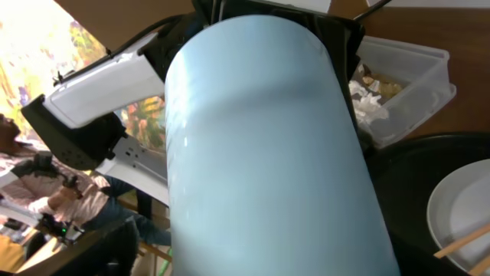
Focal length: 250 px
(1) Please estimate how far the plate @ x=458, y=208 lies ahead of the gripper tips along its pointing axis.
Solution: 8.5 in
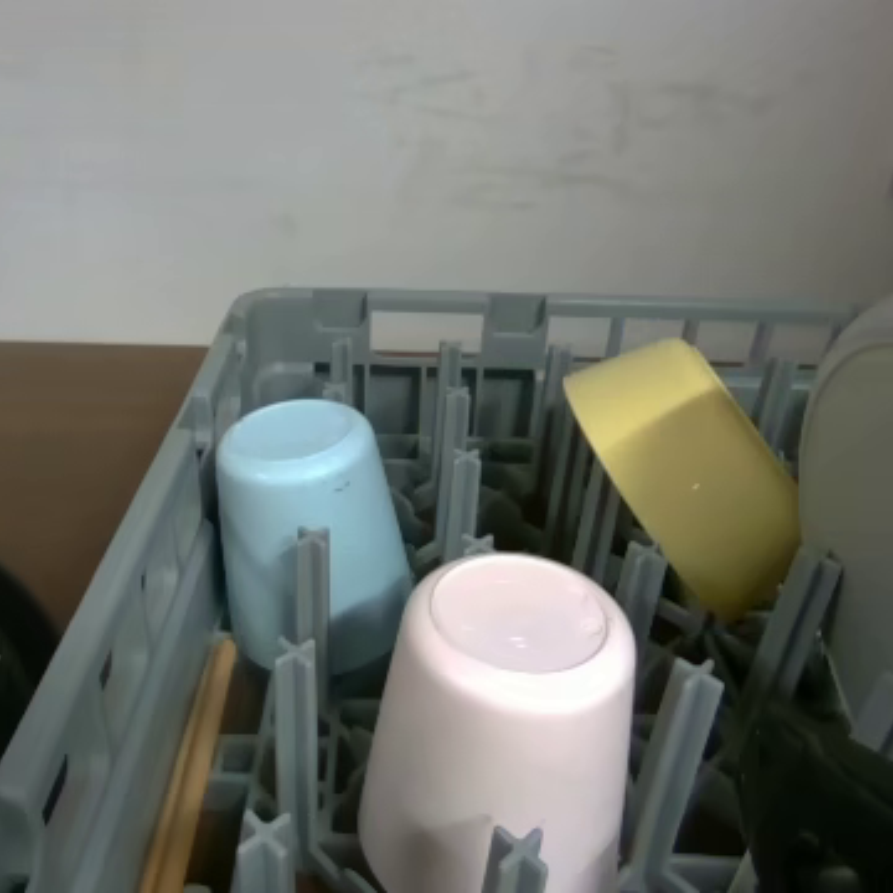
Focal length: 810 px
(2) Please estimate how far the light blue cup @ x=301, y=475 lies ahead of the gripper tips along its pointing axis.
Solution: 6.6 in
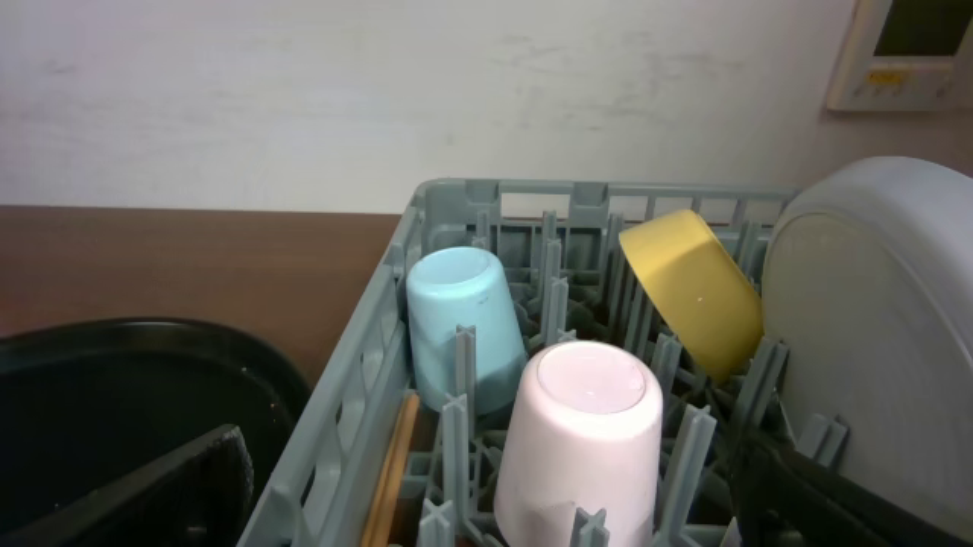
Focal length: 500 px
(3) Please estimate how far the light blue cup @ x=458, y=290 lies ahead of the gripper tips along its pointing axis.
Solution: 6.6 in
